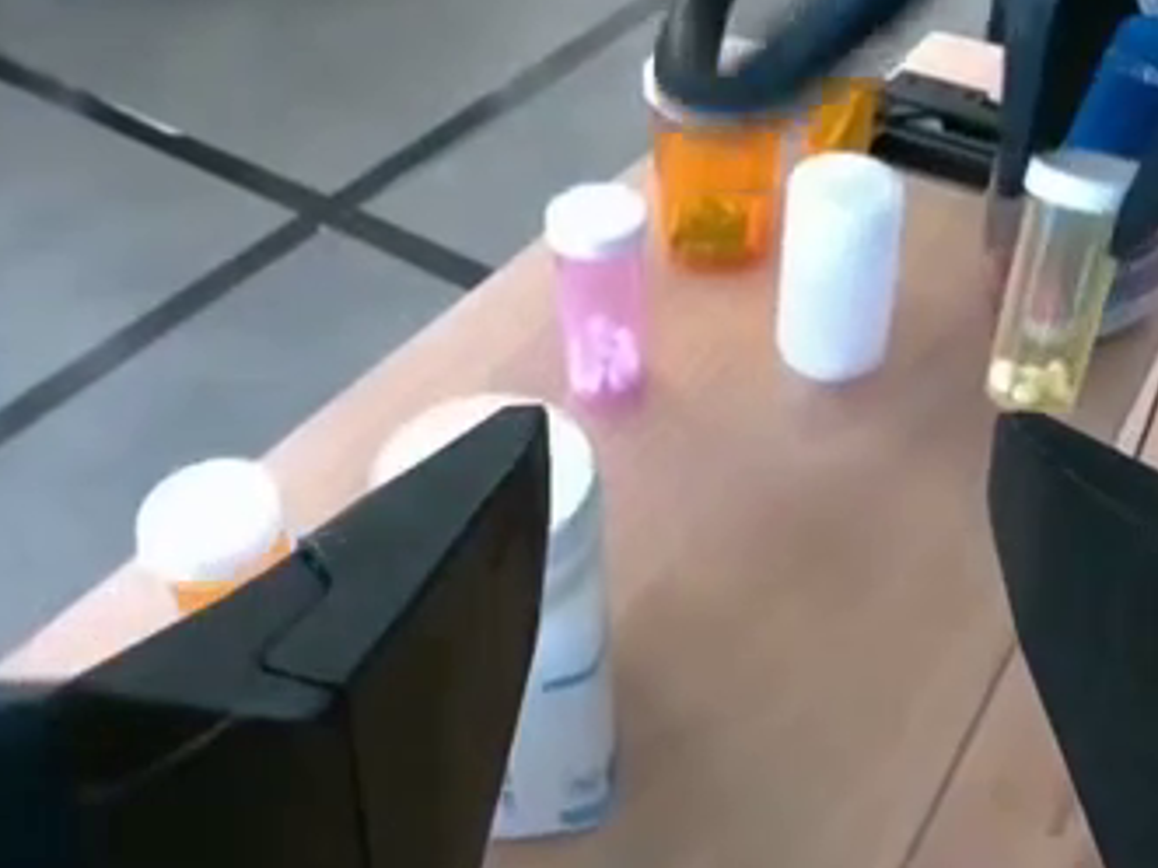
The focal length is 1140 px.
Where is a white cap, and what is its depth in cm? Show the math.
Position in the image: (211, 516)
Endpoints: (139, 524), (282, 516)
Span in pixels = sqrt((282 - 139)^2 + (524 - 516)^2) = 143 px
Physical span: about 2.7 cm
Depth = focal length * physical span / span in pixels = 1140 * 2.7 / 143 = 21.5 cm
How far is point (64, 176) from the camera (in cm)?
218.7
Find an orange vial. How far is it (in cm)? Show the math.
Position in the image: (718, 155)
Endpoints: (655, 166), (781, 166)
Span in pixels = 781 - 655 = 126 px
Physical span: about 4.0 cm
Depth = focal length * physical span / span in pixels = 1140 * 4.0 / 126 = 36.2 cm
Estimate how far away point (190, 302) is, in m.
1.883
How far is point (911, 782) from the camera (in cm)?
23.8
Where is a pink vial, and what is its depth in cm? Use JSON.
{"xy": [592, 222], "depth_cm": 29.9}
